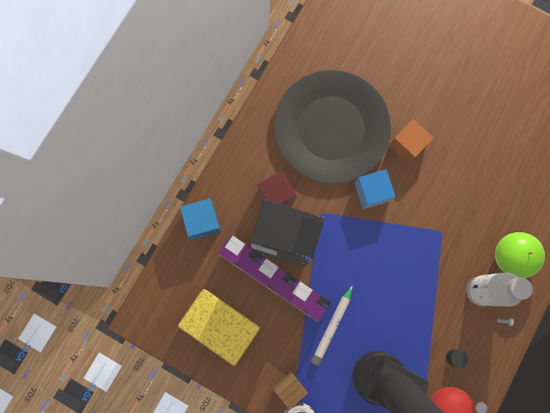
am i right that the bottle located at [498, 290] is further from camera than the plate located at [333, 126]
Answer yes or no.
No
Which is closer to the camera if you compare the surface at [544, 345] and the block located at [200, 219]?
The block located at [200, 219]
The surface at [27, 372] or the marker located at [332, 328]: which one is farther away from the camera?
The surface at [27, 372]
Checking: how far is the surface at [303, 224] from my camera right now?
79.7 cm
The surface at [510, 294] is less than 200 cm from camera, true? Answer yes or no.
Yes
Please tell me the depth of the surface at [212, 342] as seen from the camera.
88.8 cm
